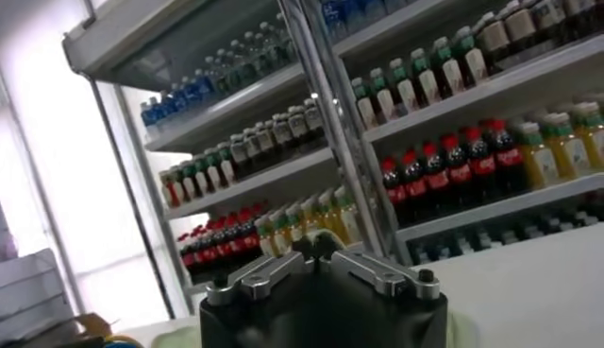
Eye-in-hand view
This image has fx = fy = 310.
Point <589, 249> from point <103, 158>, distance (m)?
Straight line: 2.87 metres.

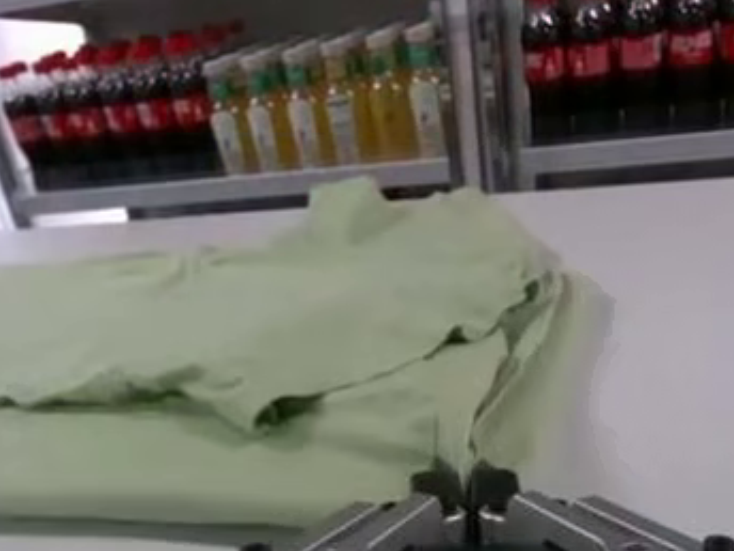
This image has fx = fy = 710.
Point <400, 426> from point <643, 398>, distance (m)?
Straight line: 0.11 metres.

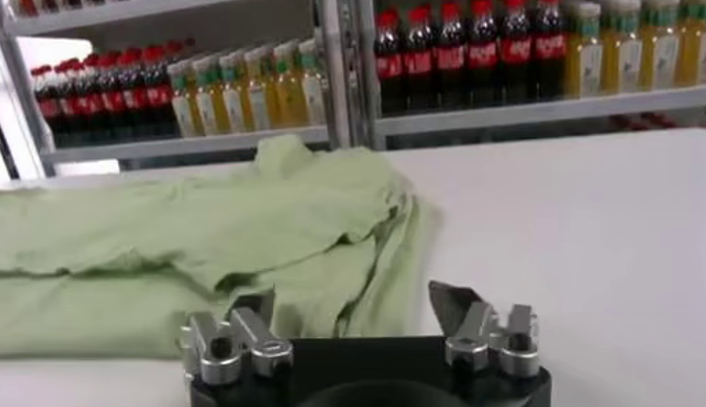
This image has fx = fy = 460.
Point <61, 69> from point <628, 145>, distance (m)?
Straight line: 1.37 metres.

